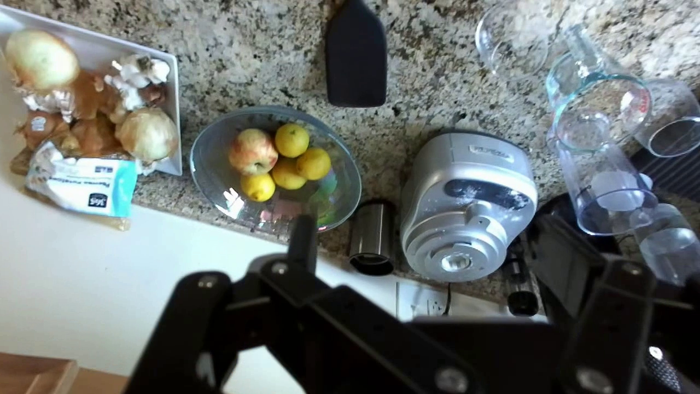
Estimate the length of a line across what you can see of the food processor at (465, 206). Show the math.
Actual size ≈ 28.0 cm
Endpoints: (436, 281), (494, 136)
Size in the image = sqrt((494 - 436)^2 + (281 - 136)^2) = 156 px
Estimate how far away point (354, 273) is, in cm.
83.7
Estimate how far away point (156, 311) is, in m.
0.674
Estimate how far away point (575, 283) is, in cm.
13.2
